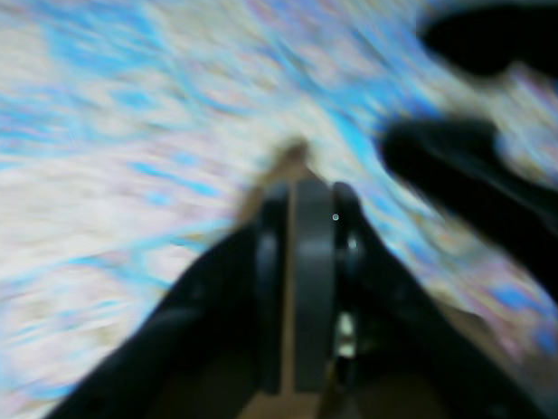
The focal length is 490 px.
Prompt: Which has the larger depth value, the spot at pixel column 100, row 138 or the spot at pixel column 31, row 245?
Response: The spot at pixel column 100, row 138.

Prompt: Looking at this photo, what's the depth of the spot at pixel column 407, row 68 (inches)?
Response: About 17.1 inches.

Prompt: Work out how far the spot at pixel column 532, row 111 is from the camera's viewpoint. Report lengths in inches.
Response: About 15.7 inches.

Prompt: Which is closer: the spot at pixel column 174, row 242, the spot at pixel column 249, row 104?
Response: The spot at pixel column 174, row 242.

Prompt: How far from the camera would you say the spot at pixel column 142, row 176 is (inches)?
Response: About 13.9 inches.

